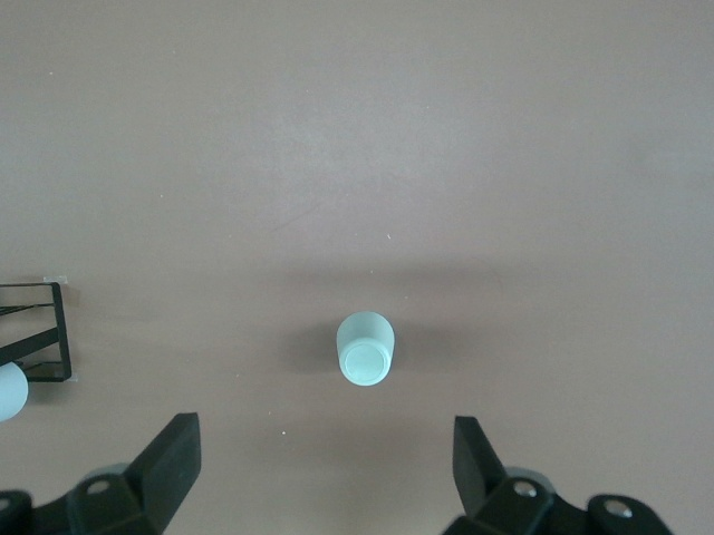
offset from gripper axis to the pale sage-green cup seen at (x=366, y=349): right: 21 mm, down: 62 mm
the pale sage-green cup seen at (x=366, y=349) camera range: 467 mm
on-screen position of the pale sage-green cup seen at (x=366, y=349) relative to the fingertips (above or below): above
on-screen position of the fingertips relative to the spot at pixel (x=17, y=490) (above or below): above
